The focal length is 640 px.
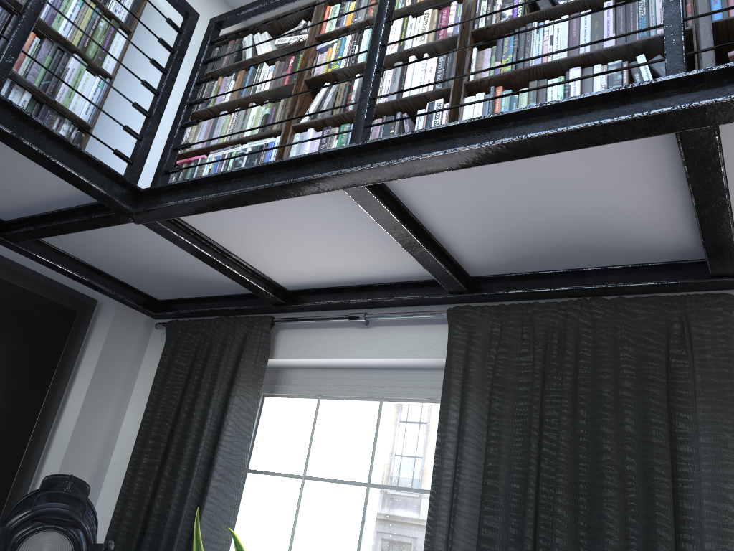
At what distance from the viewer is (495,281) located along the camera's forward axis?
239cm

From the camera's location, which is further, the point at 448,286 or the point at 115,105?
the point at 115,105

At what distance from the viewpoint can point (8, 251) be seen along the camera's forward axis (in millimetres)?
2794

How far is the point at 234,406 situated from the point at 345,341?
1.79 ft

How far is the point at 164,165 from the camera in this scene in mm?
2284

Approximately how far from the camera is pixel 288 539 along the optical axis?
2.58 meters

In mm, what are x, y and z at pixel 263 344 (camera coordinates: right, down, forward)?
(-458, 415, 2806)

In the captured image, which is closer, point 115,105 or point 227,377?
point 227,377

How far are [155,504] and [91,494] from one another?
1.81 feet

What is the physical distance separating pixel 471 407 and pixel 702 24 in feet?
5.74

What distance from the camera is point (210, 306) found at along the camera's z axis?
3155 millimetres

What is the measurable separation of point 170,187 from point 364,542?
149 centimetres

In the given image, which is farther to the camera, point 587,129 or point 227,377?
point 227,377

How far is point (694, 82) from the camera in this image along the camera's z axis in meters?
1.35

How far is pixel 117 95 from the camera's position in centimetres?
334

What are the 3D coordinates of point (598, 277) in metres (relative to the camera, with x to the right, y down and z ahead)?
(0.80, 0.09, 2.19)

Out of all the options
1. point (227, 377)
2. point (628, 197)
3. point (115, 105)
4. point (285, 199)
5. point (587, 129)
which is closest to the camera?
point (587, 129)

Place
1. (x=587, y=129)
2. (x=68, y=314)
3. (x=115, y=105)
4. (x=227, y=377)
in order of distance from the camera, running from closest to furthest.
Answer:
(x=587, y=129), (x=227, y=377), (x=68, y=314), (x=115, y=105)

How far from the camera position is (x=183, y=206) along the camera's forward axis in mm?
2106

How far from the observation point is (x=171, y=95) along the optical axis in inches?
144

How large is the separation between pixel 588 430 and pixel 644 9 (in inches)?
60.4

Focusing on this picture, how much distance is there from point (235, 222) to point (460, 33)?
4.26 ft

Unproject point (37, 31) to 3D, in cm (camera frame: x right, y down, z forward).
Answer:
(-142, -95, 275)
